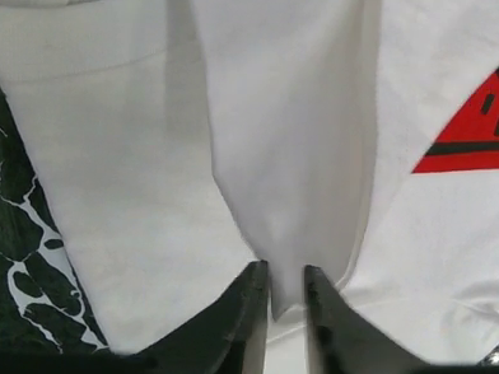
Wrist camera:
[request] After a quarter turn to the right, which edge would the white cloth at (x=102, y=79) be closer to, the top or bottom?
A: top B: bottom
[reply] A: top
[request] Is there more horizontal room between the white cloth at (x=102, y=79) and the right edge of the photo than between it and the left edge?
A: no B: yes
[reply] B: yes
